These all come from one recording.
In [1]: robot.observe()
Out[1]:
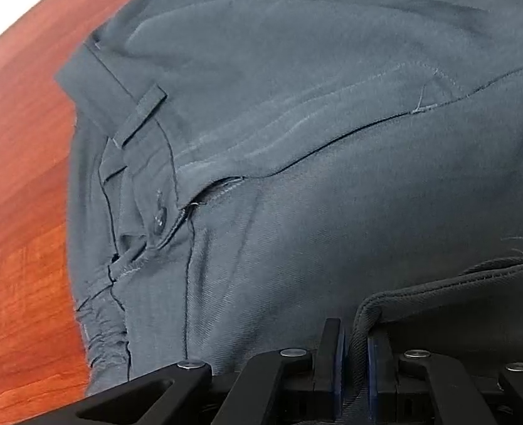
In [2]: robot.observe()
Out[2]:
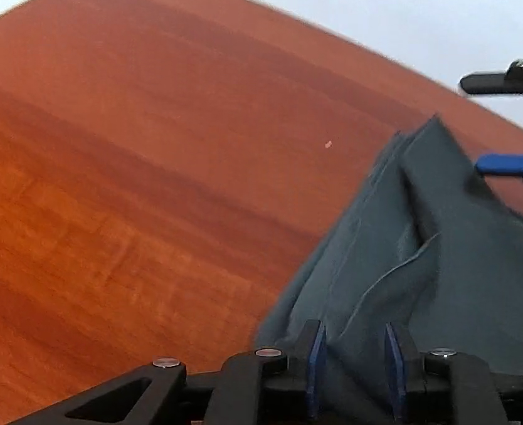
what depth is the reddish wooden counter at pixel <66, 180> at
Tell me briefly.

Close to 10.6 in.

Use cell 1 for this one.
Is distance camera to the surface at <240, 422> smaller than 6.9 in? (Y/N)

Y

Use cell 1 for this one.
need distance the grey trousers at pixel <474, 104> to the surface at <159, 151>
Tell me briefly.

Somewhere around 6.5 in.

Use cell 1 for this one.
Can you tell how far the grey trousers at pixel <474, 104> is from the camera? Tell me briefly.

6.9 in.

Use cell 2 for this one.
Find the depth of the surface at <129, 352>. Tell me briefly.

The depth is 8.3 in.

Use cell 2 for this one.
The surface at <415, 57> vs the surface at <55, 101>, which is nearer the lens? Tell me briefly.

Closer: the surface at <55, 101>

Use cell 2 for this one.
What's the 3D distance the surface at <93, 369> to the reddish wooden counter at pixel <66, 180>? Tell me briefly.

Around 4.8 in, point to point.

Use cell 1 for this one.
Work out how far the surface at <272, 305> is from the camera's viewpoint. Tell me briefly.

Its depth is about 6.9 in.

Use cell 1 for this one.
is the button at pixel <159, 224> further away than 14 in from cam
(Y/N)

N

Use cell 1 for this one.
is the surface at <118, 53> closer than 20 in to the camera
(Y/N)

Y

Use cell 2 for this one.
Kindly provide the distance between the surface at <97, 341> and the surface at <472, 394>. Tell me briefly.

Roughly 7.1 in in a straight line.

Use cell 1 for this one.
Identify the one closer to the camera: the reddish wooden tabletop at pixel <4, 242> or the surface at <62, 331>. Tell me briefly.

Looks like the surface at <62, 331>.

